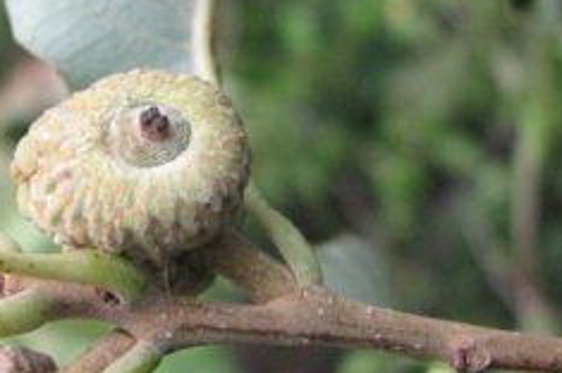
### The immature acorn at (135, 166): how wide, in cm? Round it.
Roughly 2 cm.

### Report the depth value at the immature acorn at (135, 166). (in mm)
The depth is 181 mm.

